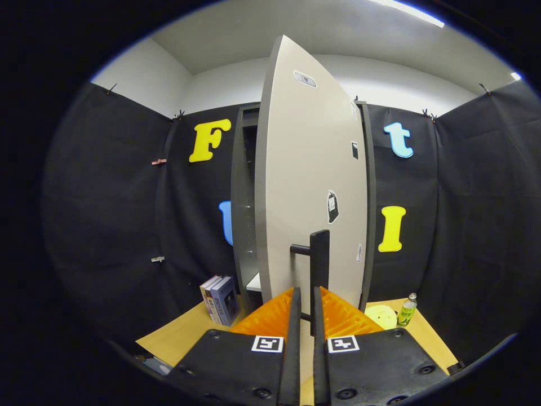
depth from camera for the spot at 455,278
19.4 inches

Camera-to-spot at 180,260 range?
38.7 inches

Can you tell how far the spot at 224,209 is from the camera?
37.3 inches

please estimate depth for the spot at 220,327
23.1 inches

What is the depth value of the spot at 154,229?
36.9 inches

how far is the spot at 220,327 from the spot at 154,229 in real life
28.1 inches

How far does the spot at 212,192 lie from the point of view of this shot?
38.0 inches

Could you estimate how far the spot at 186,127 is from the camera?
40.4 inches

